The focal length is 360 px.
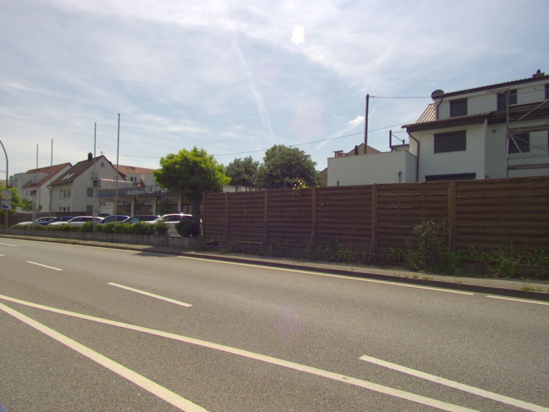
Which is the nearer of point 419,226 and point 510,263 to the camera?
point 510,263

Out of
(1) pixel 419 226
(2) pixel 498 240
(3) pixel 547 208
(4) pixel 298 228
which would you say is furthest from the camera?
(4) pixel 298 228

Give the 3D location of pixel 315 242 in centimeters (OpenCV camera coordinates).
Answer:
(123, 107, 1084)

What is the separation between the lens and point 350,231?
33.5ft

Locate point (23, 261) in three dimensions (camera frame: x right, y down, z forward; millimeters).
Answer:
(-8477, 1816, 11664)

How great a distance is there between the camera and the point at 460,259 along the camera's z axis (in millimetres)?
8222

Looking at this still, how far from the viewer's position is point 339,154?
2368cm

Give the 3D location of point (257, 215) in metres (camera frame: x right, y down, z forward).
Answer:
(-0.61, 0.32, 12.22)

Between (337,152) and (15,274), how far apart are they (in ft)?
61.9

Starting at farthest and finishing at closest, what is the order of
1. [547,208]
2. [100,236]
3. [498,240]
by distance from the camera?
1. [100,236]
2. [498,240]
3. [547,208]

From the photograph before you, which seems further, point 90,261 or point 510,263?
point 90,261

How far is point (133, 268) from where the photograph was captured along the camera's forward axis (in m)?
9.74

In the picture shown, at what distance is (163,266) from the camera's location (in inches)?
404

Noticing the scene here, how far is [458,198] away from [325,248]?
3700 millimetres

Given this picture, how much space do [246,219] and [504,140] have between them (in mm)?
17974

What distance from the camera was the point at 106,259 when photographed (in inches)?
478

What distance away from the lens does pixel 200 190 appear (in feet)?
50.7

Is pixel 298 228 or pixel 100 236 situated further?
pixel 100 236

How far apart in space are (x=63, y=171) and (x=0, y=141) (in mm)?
47419

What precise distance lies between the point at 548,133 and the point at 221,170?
18.6 m

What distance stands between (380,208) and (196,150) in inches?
359

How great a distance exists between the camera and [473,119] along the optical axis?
2058 cm

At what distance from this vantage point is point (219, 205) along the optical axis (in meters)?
13.4
